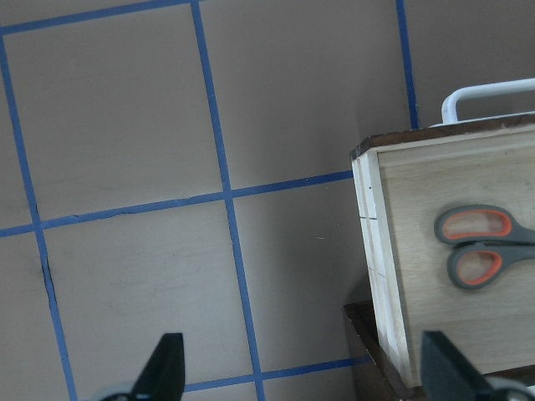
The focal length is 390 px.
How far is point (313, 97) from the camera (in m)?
0.475
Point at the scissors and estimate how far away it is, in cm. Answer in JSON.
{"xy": [491, 240], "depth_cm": 36.0}
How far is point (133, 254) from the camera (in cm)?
48.8
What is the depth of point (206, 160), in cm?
48.0
